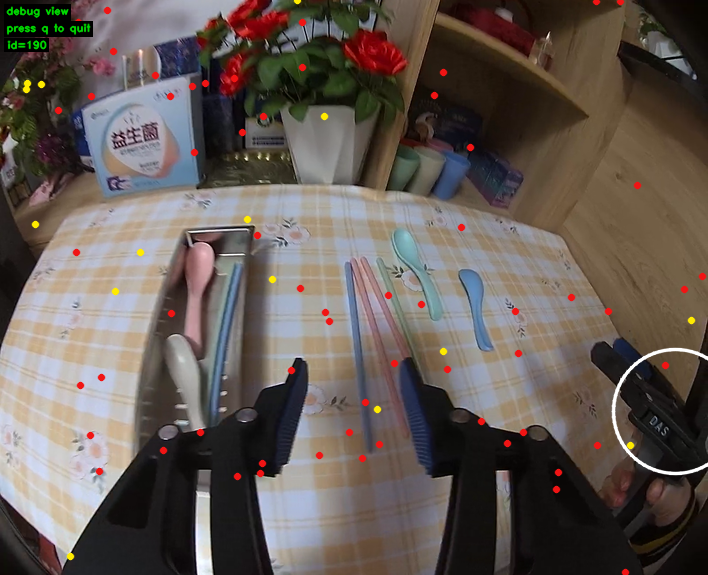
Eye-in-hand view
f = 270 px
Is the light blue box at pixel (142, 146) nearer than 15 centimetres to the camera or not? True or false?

false

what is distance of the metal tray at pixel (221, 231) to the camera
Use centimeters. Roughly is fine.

30 centimetres

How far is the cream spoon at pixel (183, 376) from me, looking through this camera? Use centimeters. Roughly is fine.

21 centimetres

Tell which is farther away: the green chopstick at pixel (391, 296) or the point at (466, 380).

the green chopstick at pixel (391, 296)

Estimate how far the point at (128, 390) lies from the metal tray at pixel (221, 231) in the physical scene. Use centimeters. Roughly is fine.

22 centimetres

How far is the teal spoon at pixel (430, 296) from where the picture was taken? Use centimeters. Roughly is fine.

32 centimetres

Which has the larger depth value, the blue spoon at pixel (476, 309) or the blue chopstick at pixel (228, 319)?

the blue spoon

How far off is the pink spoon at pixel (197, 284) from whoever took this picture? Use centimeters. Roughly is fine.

28 centimetres

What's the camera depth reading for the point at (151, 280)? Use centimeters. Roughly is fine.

28 centimetres

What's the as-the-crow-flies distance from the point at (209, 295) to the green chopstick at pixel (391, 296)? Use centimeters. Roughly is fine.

22 centimetres

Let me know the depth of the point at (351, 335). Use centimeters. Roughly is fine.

29 centimetres

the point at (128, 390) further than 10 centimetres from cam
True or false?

true

